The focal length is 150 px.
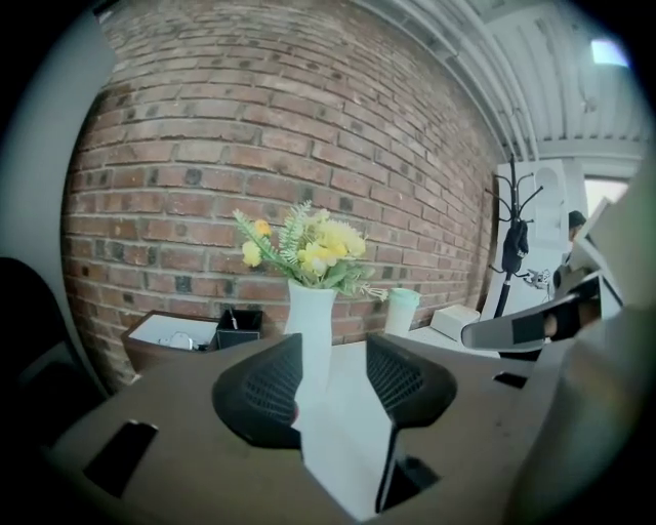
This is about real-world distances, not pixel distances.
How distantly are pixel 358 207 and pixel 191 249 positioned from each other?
413 millimetres

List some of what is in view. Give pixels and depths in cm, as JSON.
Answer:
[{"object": "flowers", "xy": [308, 237], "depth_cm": 20.8}, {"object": "white vase", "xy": [310, 317], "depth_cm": 21.3}]

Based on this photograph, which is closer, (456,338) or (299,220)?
(299,220)

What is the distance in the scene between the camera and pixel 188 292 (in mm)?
274

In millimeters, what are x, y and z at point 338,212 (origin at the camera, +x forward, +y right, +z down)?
(380, 22, -123)

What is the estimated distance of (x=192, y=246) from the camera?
266 mm

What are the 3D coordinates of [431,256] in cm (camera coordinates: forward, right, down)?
(56.0, 40.7, -1.9)

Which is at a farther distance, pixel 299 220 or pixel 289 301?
pixel 289 301

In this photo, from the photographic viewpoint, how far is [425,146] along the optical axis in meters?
0.466

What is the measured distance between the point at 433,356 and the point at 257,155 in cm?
41.0

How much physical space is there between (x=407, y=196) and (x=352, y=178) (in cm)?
21.7

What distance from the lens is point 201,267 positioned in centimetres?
28.0

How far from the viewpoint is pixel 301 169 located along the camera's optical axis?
0.326 m

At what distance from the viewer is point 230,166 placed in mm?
266

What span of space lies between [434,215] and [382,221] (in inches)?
10.99

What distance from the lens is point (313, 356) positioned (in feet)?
0.734

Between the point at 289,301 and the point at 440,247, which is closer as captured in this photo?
the point at 289,301

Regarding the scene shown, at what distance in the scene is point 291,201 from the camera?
33.2 centimetres
